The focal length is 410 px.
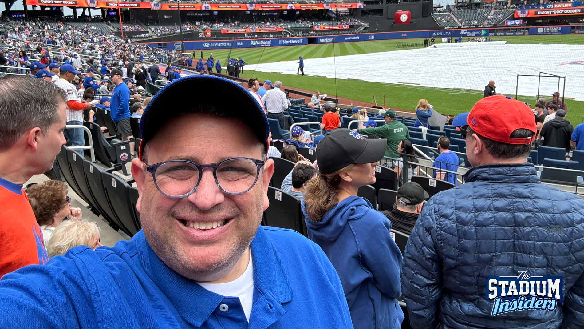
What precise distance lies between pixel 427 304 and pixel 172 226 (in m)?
1.54

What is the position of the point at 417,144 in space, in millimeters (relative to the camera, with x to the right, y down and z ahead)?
(2942, -462, 9703)

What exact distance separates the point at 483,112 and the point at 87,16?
6950cm

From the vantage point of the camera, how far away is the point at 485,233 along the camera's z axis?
6.36 ft

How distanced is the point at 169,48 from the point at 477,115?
5130 cm

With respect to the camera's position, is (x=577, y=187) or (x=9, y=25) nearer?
(x=577, y=187)

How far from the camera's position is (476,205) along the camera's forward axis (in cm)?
197

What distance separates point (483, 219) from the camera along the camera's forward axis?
1943mm

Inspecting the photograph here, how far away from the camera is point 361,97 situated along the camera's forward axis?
23469mm

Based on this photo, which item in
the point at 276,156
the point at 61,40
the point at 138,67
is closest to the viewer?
the point at 276,156

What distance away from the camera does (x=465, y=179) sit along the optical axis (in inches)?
88.4

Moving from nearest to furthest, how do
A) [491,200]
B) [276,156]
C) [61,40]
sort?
[491,200] → [276,156] → [61,40]

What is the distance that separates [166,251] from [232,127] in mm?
366

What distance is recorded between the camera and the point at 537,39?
166ft

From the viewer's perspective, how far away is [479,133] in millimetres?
2178

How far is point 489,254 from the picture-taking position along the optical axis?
194cm

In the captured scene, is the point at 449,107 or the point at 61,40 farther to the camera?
the point at 61,40

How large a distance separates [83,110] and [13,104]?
885cm

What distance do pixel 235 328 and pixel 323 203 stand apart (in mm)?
1413

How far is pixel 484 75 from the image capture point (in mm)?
28656

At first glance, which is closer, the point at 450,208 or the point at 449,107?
the point at 450,208

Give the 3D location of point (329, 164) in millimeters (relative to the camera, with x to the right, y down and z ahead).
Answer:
(223, 0, 2463)

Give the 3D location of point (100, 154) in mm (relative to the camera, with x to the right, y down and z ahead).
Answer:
(-3547, -188, 7645)
